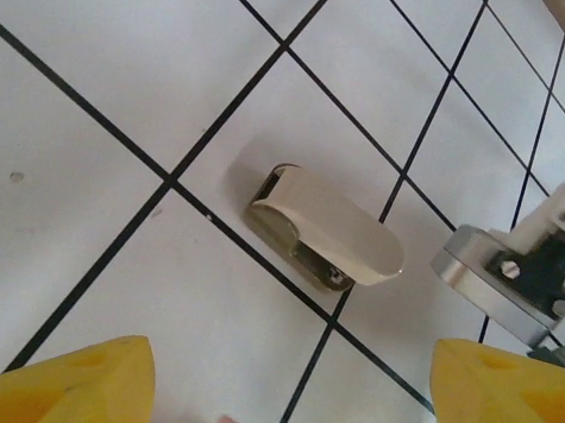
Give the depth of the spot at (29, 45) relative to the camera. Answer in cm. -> approx. 17.1cm
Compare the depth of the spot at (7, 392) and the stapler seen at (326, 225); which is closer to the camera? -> the spot at (7, 392)
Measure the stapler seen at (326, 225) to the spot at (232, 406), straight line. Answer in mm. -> approx. 82mm
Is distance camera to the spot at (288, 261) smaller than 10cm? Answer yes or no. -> no
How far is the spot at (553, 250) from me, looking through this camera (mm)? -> approx. 150mm
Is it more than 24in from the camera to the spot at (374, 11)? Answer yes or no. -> no
